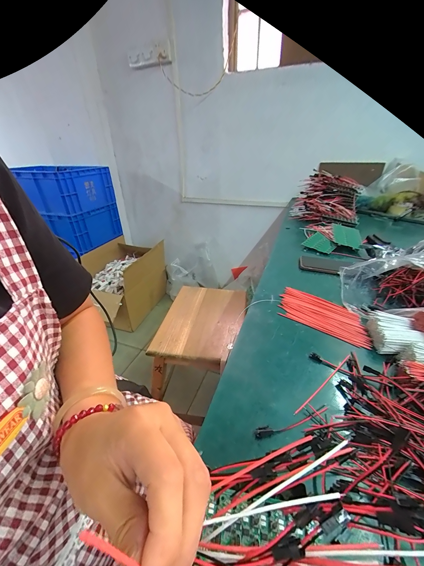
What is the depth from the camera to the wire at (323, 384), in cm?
31.4
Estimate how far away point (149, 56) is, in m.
1.226
